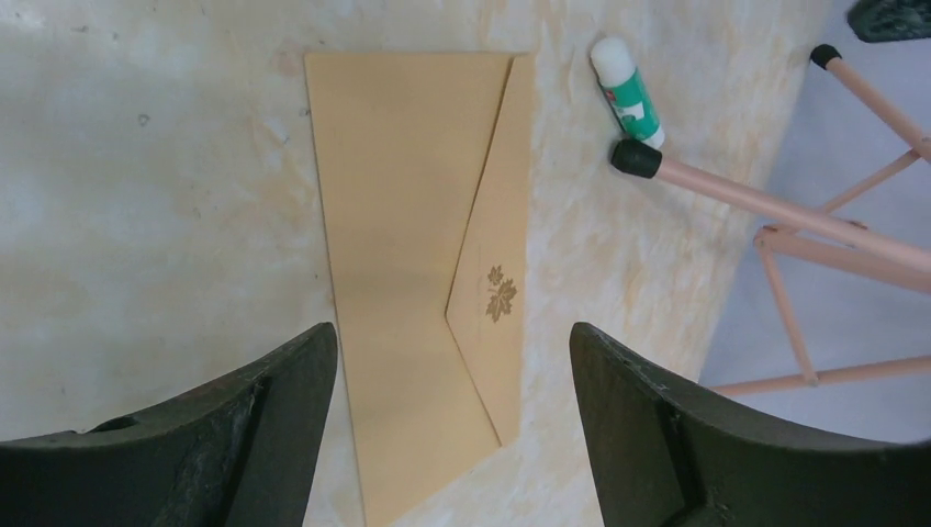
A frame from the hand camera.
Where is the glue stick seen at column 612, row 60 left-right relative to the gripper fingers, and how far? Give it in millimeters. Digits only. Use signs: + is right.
78

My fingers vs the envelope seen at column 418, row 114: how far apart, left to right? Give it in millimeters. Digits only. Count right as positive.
-14

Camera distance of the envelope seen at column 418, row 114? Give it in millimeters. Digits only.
185

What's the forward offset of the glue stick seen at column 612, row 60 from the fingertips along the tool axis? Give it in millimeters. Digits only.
152

